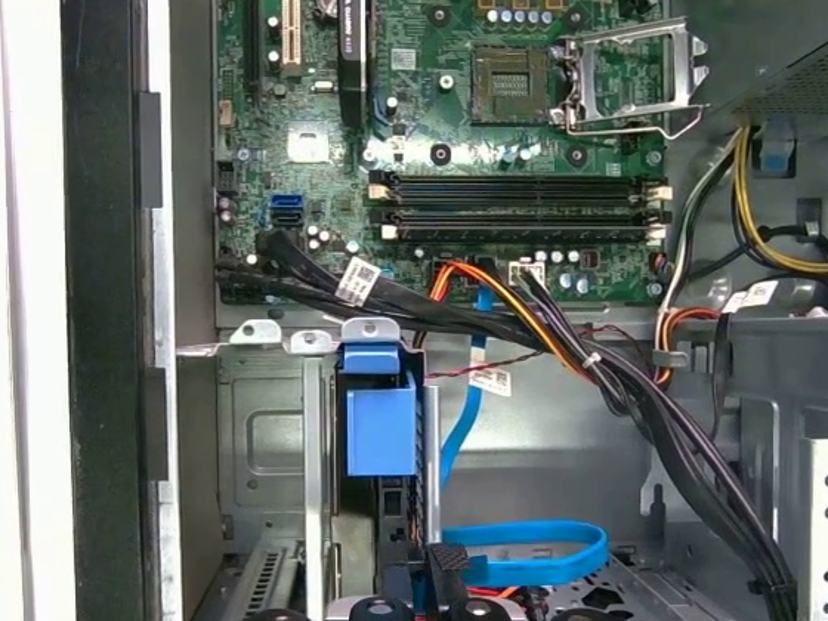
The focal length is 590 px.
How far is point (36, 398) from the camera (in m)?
0.33
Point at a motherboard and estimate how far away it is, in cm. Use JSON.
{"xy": [392, 133], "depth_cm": 31.8}
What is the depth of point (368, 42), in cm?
24.8
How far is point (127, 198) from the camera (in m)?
0.16
